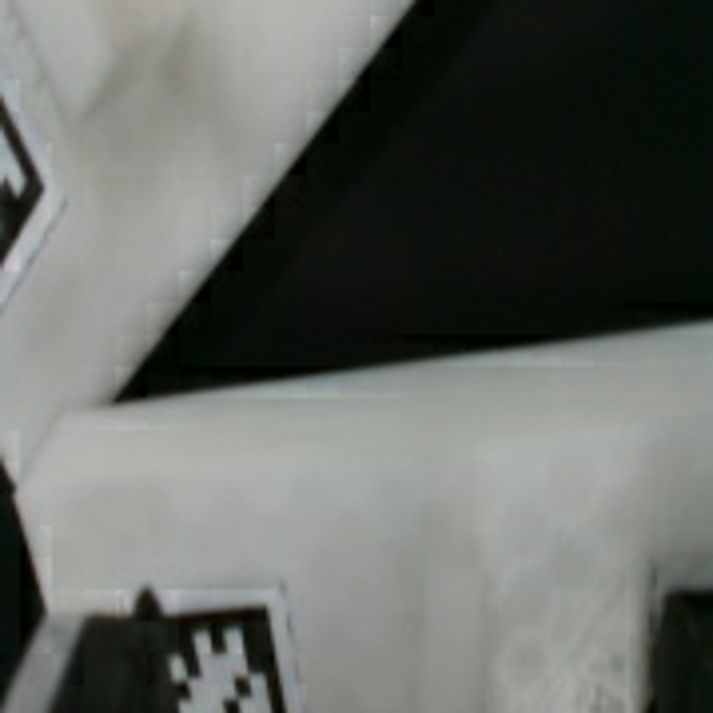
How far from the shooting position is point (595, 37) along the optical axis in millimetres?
81

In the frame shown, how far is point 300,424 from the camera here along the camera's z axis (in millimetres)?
91

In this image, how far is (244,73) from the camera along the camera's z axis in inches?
3.27

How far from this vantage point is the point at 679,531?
0.07 metres

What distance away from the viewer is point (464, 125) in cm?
8.8

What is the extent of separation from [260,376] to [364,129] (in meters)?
0.03

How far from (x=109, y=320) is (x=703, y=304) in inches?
3.41

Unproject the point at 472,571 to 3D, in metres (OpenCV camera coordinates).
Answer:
(0.016, 0.017, 0.087)

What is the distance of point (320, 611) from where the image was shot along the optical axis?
0.09 meters

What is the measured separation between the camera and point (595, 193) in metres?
0.09

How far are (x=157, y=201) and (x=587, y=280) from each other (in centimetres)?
6.2

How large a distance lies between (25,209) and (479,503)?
0.07m

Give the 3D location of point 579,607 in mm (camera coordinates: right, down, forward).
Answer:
(30, 19, 85)

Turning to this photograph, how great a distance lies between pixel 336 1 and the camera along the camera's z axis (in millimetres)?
78

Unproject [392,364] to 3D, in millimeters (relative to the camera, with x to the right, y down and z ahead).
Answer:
(6, 1, 100)

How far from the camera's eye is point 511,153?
0.288ft

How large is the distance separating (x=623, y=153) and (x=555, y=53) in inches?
0.47

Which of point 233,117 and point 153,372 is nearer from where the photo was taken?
point 233,117

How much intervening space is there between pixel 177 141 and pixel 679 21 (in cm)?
6.7

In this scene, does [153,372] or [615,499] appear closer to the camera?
[615,499]
